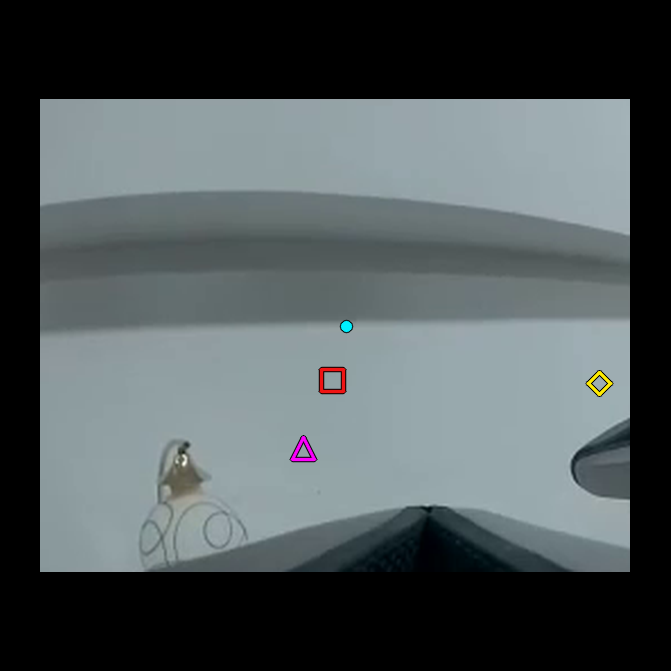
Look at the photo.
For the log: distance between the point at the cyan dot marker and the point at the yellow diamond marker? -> Roughly 601 mm
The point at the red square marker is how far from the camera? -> Roughly 593 mm
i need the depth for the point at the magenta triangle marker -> Roughly 570 mm
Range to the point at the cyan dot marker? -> Roughly 610 mm
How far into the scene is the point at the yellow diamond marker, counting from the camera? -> Roughly 631 mm
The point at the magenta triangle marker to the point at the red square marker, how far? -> Roughly 125 mm
